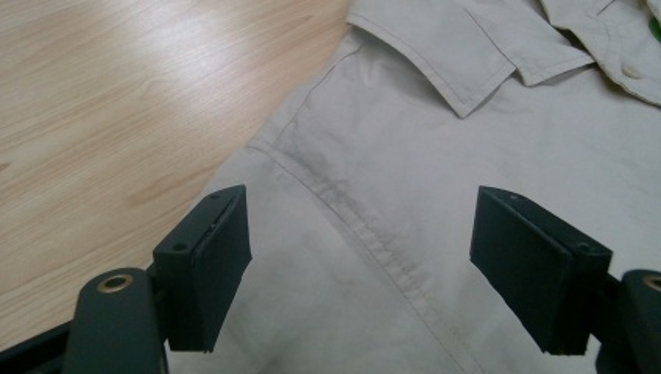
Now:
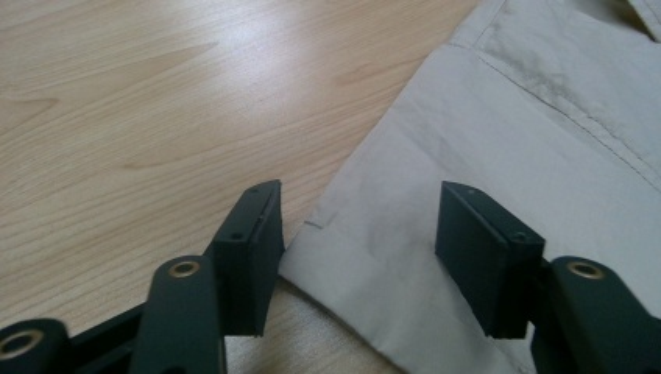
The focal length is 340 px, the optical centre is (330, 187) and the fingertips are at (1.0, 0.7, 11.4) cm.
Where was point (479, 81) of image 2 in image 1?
[270, 192]
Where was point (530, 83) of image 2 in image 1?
[320, 189]
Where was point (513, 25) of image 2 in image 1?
[309, 123]
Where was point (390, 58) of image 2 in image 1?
[192, 165]
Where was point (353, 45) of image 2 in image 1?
[157, 152]
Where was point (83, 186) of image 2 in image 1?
out of view
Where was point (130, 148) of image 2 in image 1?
out of view
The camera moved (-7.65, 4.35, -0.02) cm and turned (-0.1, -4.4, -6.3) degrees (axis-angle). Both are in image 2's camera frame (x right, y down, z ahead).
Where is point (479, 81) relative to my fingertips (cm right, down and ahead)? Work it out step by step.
In image 1: (270, 192)
Lens distortion: small
Without the rotation = (270, 192) rotated by (0.1, 4.4, 6.3) degrees = (296, 186)
Shift in x = 296 − 479 = -183 px
Pixels from centre = 296 − 330 = -34 px
Depth = (focal length × move right − pixels from centre × move ahead) / shift = (340 × (-7.65) − (-34) × (-0.02)) / (-183) = (-2601 − 0.68) / (-183) = -2601.68 / (-183) = 14.2 cm
Right of the camera = (x − centre x) × depth / focal length = (479 − 330) × 14.2 / 340 = 6.2 cm
Down from the camera = (y − centre y) × depth / focal length = (81 − 187) × 14.2 / 340 = -4.4 cm
Offset = (right, down, depth) − fingertips = (6.2, -4.4, 14.2) − (1.0, 0.7, 11.4) = (5.2, -5.1, 2.8) cm
Between the fingers? no
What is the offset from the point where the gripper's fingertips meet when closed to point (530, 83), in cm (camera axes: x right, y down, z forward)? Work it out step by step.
In image 1: (320, 189)
Lens distortion: small
Without the rotation = (320, 189) rotated by (0.1, 4.4, 6.3) degrees = (346, 189)
Shift in x = 346 − 530 = -184 px
Pixels from centre = 346 − 330 = 16 px
Depth = (focal length × move right − pixels from centre × move ahead) / shift = (340 × (-7.65) − 16 × (-0.02)) / (-184) = (-2601 − (-0.32)) / (-184) = -2600.68 / (-184) = 14.1 cm
Right of the camera = (x − centre x) × depth / focal length = (530 − 330) × 14.1 / 340 = 8.3 cm
Down from the camera = (y − centre y) × depth / focal length = (83 − 187) × 14.1 / 340 = -4.3 cm
Offset = (right, down, depth) − fingertips = (8.3, -4.3, 14.1) − (1.0, 0.7, 11.4) = (7.3, -5.0, 2.7) cm
Between the fingers? no
